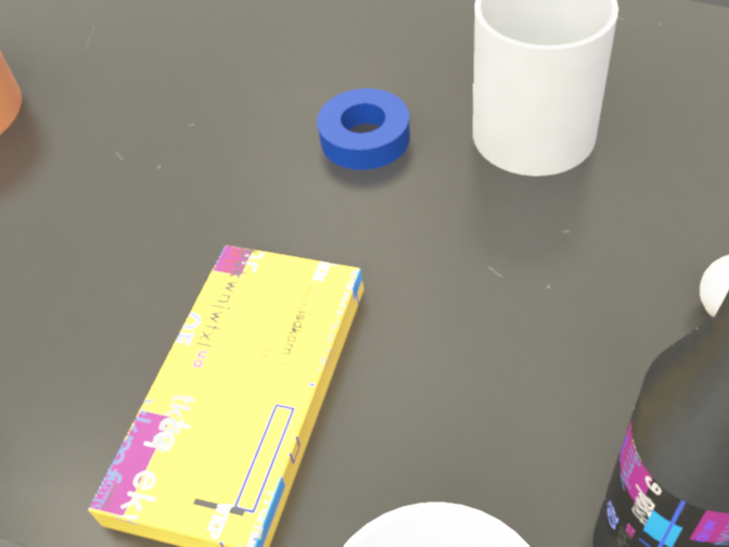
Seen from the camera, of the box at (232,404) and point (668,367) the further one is the box at (232,404).
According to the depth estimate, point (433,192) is 553 millimetres from the camera.
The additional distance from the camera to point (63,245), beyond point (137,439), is 121 millimetres.
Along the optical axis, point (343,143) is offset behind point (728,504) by 286 millimetres.
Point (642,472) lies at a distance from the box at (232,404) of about 222 millimetres.
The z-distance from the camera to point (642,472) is 300 millimetres.
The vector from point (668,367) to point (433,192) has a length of 296 millimetres.
